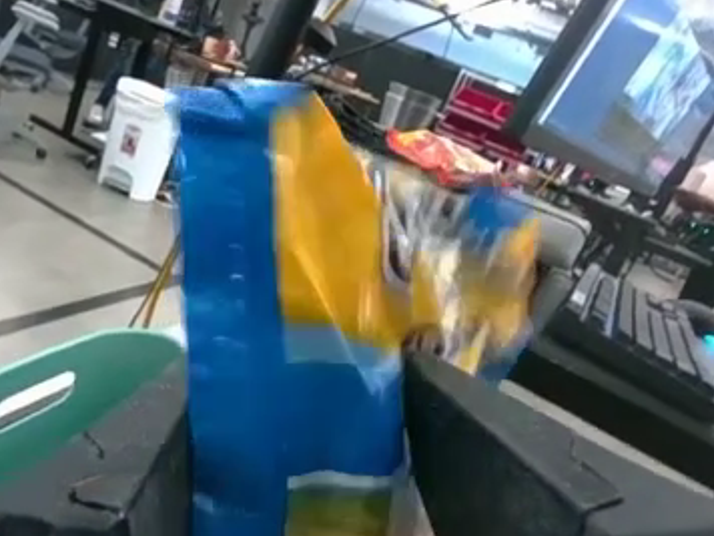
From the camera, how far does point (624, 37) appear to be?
0.582m

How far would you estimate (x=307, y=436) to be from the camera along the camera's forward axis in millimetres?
87

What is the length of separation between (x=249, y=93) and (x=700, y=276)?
4.032 meters

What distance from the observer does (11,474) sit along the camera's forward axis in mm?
227

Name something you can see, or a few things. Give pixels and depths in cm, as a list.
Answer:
- blue-yellow packet (295,302): 8.4 cm

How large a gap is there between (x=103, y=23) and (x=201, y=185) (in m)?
3.934

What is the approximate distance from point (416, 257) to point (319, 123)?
0.031 m

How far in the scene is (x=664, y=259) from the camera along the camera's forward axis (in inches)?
145.97

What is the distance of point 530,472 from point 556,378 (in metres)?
0.597

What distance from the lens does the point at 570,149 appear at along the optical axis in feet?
2.131

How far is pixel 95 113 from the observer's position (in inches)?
161.87

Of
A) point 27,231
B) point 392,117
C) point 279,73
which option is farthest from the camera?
point 27,231

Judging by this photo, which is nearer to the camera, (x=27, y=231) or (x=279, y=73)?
(x=279, y=73)

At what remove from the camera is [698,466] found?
0.607 metres

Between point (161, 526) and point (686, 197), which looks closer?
point (161, 526)

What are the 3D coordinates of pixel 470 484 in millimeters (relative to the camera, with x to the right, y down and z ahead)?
(14, 28, 89)

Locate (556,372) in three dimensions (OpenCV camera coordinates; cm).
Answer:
(18.1, 9.7, 64.1)

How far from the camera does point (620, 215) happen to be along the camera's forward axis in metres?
3.424
